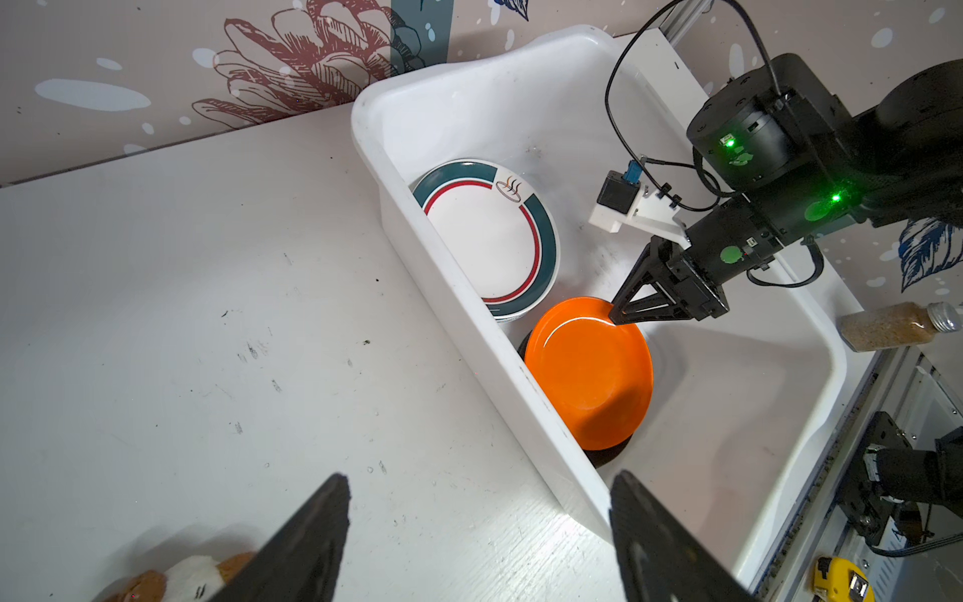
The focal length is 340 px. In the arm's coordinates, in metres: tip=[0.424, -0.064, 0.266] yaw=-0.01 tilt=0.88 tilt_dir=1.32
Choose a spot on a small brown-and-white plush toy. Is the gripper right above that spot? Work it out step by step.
Small brown-and-white plush toy: at (195, 578)
Going straight down, the gripper lands at: (399, 456)
Offset right in the picture ≈ -0.133 m
Offset up in the picture ≈ -0.068 m
Picture right, in the arm's axes = (cos(yaw), sin(yaw)) = (cos(-0.01), sin(-0.01)) = (1.000, -0.010)
Picture up, in the arm's axes = (-sin(yaw), cos(yaw)) = (0.010, 1.000)
Move = offset right * picture right + offset up * picture up = -0.133 * (1.000, -0.010) + (-0.068) * (0.010, 1.000) = (-0.134, -0.067) m
Goal = tip + move = (0.424, -0.064) + (-0.134, -0.067) = (0.290, -0.131) m
Length of the move = sqrt((-0.134)^2 + (-0.067)^2) = 0.150 m
Lined up (within 0.02 m)? 0.150 >= 0.02, so no
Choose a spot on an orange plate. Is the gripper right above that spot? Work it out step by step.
Orange plate: at (587, 358)
Going straight down, the gripper lands at: (399, 456)
Offset right in the picture ≈ 0.200 m
Offset up in the picture ≈ 0.092 m
Picture right, in the arm's axes = (cos(yaw), sin(yaw)) = (cos(-0.01), sin(-0.01)) = (1.000, -0.010)
Picture up, in the arm's axes = (-sin(yaw), cos(yaw)) = (0.010, 1.000)
Move = offset right * picture right + offset up * picture up = 0.200 * (1.000, -0.010) + 0.092 * (0.010, 1.000) = (0.201, 0.090) m
Goal = tip + move = (0.424, -0.064) + (0.201, 0.090) = (0.625, 0.026) m
Length of the move = sqrt(0.201^2 + 0.090^2) = 0.220 m
Lined up (within 0.02 m)? 0.220 >= 0.02, so no
